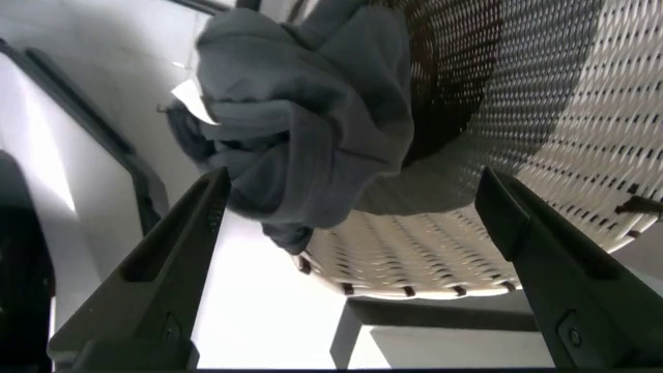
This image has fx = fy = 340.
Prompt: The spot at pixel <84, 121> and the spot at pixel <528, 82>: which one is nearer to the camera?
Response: the spot at pixel <84, 121>

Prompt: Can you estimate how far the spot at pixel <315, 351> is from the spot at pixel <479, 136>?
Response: about 59.0 centimetres

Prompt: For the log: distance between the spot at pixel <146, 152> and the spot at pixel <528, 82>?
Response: about 59.4 centimetres

